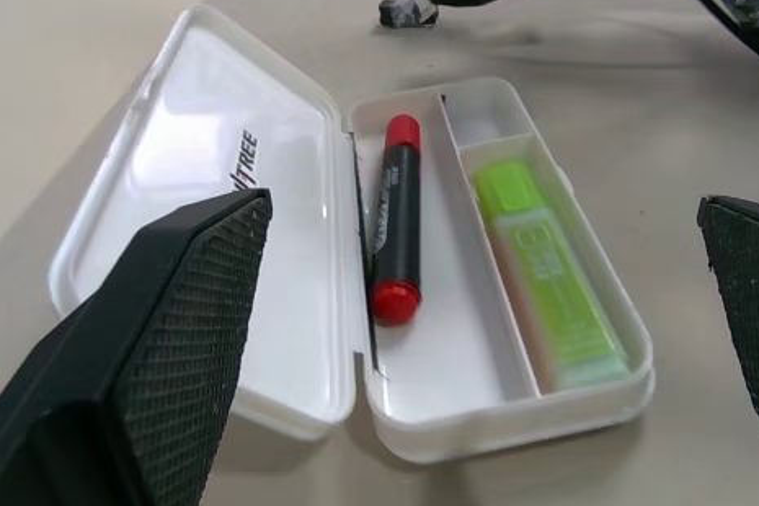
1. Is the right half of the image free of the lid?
yes
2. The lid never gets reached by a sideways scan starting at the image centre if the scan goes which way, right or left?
right
